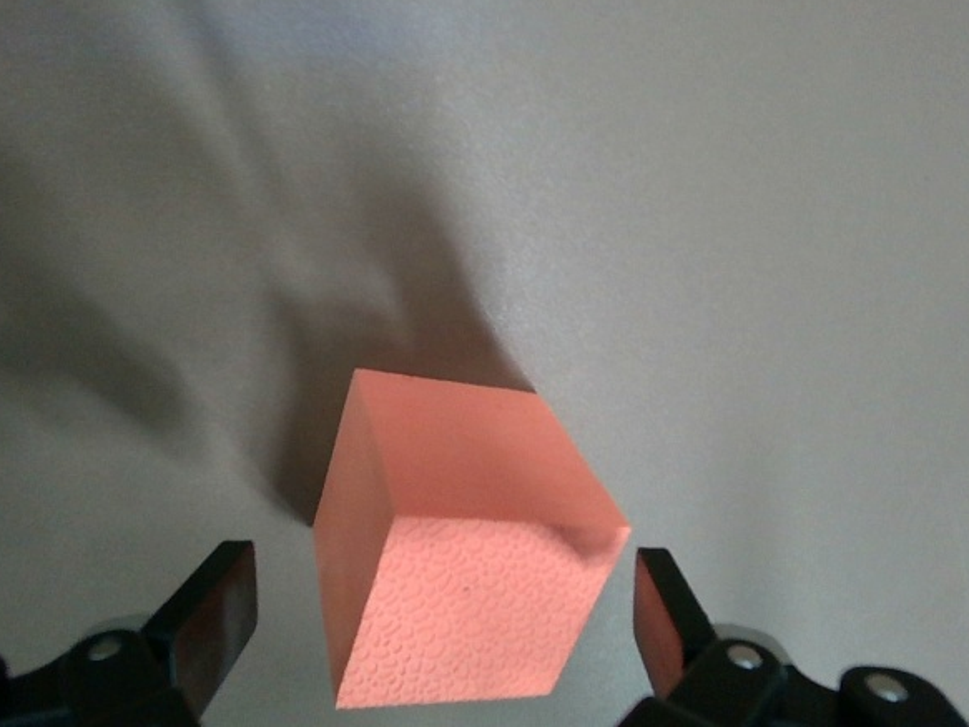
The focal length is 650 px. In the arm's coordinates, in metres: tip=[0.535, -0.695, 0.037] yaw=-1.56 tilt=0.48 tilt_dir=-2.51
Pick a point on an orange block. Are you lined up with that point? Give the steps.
Orange block: at (467, 568)
Going straight down, the gripper lands at: (446, 578)
Error right in the image: about 0.002 m
Error up in the image: about 0.020 m
Image right, in the arm's axes = (cos(yaw), sin(yaw)) = (cos(-1.56), sin(-1.56)) = (0.011, -1.000)
Image up, in the arm's axes = (-sin(yaw), cos(yaw)) = (1.000, 0.011)
Move = error right * image right + error up * image up = 0.002 * (0.011, -1.000) + 0.020 * (1.000, 0.011) = (0.020, -0.002) m
Target = tip + move = (0.535, -0.695) + (0.020, -0.002) = (0.555, -0.697) m
Length of the move = sqrt(0.020^2 + (-0.002)^2) = 0.02010 m
Lined up (within 0.02 m)? 0.02010 >= 0.02, so no
